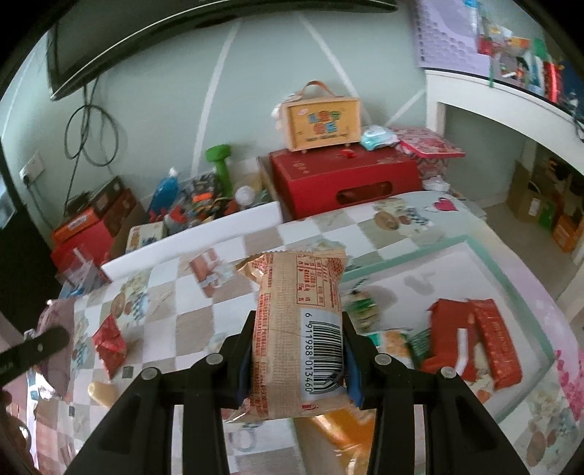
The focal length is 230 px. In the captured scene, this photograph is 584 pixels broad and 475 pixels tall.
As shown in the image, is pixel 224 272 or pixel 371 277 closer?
pixel 371 277

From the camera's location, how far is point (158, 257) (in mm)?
372

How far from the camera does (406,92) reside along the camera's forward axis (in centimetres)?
54.6

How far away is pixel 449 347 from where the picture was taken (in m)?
0.147

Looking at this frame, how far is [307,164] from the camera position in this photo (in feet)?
1.591

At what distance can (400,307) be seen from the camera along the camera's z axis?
23.8cm

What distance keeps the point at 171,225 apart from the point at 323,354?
0.542 meters

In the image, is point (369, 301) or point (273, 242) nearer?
point (369, 301)

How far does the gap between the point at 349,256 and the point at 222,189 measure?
0.423 metres

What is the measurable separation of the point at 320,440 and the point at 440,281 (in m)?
0.234

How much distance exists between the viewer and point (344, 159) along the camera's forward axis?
19.00 inches

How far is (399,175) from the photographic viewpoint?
0.464 meters

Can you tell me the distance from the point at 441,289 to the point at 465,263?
0.067 meters

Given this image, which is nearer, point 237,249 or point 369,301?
point 369,301

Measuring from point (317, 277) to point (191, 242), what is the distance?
34.1cm

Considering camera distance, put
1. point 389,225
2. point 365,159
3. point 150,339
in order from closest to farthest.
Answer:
point 150,339
point 389,225
point 365,159

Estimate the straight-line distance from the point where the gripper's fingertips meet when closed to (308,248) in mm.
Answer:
211

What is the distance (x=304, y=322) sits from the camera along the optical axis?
8.9 centimetres

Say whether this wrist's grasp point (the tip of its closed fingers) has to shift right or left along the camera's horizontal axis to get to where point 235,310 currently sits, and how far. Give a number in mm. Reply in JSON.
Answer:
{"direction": "left", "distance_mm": 79}

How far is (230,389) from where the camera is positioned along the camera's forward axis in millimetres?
65

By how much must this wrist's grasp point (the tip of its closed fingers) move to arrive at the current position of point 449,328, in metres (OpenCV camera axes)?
(0.135, 0.026, 0.029)

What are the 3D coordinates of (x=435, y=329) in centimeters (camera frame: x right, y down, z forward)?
(12.5, 6.4, 16.6)

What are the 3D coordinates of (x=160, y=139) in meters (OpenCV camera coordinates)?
(-0.384, -0.333, 0.485)

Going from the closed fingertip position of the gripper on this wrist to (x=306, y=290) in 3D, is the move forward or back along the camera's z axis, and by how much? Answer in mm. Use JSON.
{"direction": "back", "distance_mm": 31}

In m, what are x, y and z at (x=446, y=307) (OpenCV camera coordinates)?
(0.140, 0.046, 0.171)

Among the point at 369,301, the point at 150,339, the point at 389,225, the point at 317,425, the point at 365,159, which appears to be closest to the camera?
the point at 317,425

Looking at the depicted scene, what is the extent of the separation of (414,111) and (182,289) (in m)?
0.876
